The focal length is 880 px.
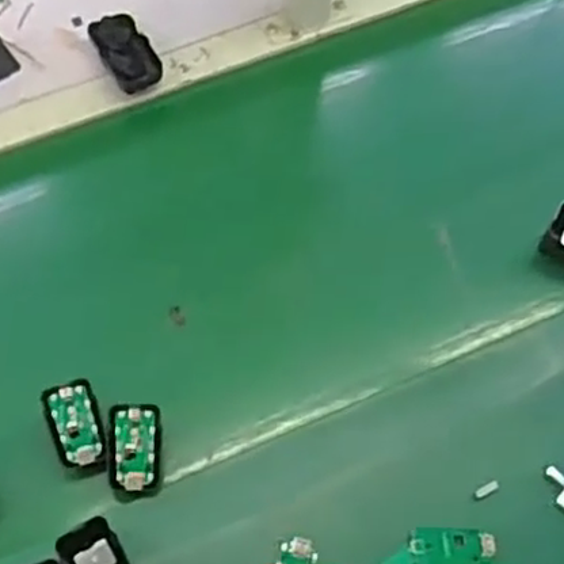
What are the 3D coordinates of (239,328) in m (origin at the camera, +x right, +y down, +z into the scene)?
(-0.040, 0.043, 0.810)

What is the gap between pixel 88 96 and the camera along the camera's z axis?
0.95m

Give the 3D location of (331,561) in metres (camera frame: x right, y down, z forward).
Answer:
(0.040, 0.226, 0.705)

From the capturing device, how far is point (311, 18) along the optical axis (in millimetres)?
979

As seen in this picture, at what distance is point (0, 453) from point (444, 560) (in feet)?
1.25

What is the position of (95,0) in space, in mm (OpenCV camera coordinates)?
(-216, -325, 1023)

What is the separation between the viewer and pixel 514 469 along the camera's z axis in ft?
2.38

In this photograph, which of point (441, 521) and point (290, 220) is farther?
point (290, 220)

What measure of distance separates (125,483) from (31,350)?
0.17 meters

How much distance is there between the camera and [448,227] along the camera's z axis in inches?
33.94

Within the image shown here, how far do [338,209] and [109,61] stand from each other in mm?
299

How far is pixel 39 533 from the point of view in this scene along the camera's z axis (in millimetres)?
708

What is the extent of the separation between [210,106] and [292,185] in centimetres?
12.6

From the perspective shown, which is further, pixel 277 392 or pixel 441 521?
pixel 277 392

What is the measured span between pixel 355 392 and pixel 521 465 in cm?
15.2

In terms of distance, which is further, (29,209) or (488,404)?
(29,209)

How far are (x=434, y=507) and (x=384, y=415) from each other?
0.286ft

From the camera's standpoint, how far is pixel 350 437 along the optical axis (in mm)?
747

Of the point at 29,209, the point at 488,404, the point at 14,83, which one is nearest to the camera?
the point at 488,404

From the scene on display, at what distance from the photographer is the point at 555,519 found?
0.70 m

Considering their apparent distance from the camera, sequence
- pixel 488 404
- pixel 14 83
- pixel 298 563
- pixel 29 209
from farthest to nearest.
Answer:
1. pixel 14 83
2. pixel 29 209
3. pixel 488 404
4. pixel 298 563

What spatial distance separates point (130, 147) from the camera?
2.959 feet

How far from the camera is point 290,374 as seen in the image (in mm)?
803
